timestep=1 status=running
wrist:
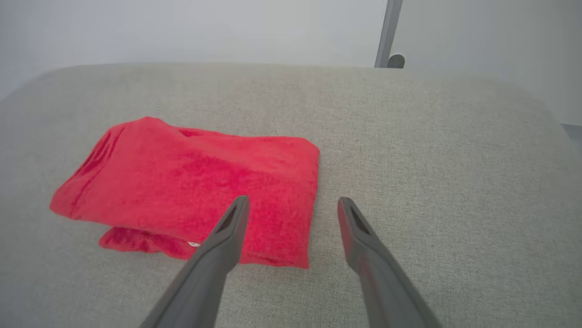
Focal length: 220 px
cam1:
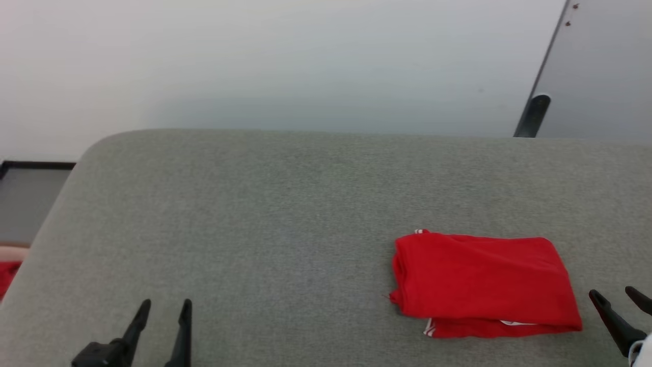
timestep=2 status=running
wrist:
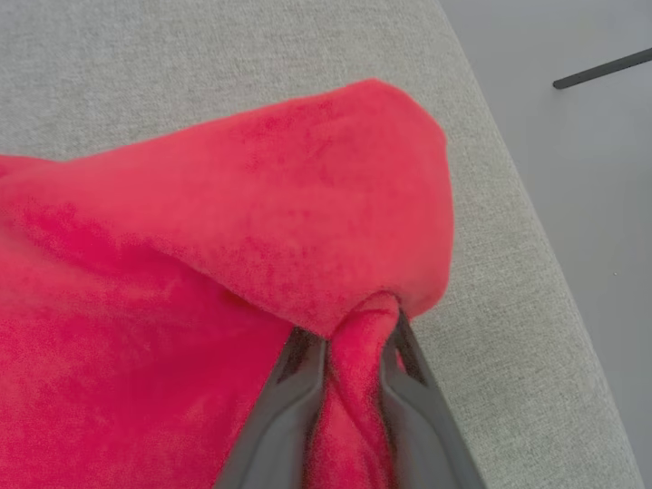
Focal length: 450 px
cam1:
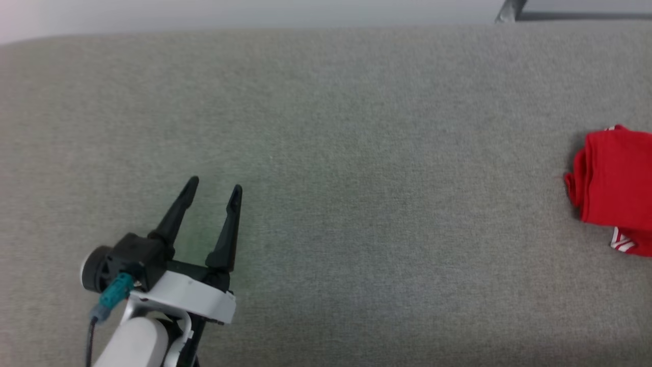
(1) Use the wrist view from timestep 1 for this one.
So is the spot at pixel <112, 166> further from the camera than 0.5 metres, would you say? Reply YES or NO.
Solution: NO
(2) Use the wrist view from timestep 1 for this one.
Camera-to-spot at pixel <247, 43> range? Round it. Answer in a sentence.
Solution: The camera is 0.63 metres from the spot at pixel <247, 43>.
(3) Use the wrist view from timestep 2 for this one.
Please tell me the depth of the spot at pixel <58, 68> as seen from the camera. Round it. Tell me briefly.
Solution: Maybe 0.23 metres.
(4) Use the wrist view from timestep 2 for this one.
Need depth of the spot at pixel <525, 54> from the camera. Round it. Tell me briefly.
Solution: Around 0.86 metres.
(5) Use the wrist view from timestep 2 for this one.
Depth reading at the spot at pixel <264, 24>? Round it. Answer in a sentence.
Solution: I'd estimate 0.26 metres.
